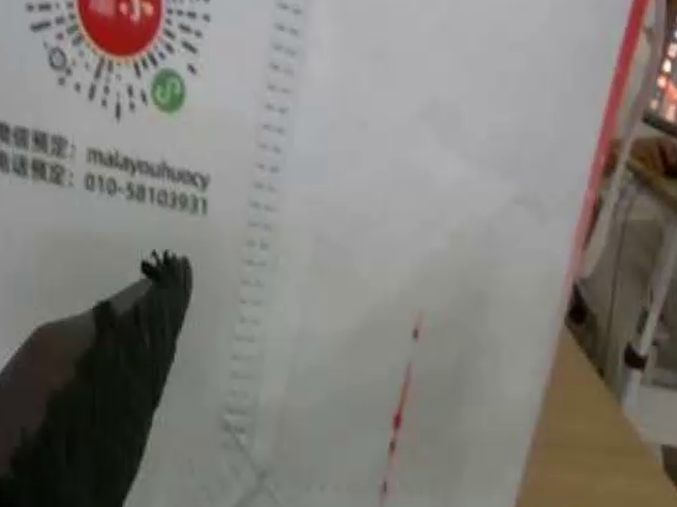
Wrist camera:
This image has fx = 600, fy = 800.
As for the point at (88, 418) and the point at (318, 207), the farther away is the point at (318, 207).
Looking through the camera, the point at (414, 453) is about 20.6cm away.
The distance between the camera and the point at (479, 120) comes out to 18.6cm.
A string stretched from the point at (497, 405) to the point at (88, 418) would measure 15.1cm.
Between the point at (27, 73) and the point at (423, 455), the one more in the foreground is the point at (27, 73).
